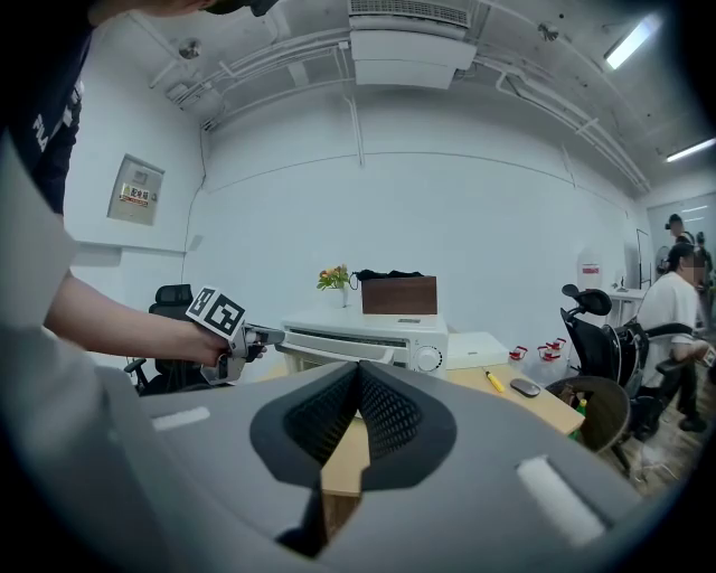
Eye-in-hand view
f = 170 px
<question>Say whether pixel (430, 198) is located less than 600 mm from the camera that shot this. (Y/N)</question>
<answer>N</answer>
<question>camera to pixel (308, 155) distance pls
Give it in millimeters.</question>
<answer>1264 mm</answer>
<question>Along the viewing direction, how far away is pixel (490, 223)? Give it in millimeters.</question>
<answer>1137 mm</answer>
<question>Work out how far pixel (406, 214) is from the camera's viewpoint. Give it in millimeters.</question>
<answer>1197 mm</answer>
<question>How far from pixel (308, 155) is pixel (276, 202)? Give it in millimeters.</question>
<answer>509 mm</answer>
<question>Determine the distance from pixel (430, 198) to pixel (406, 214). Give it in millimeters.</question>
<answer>239 mm</answer>
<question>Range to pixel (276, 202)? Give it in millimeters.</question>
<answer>1286 mm</answer>
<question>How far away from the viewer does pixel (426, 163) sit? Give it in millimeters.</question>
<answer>1184 mm</answer>
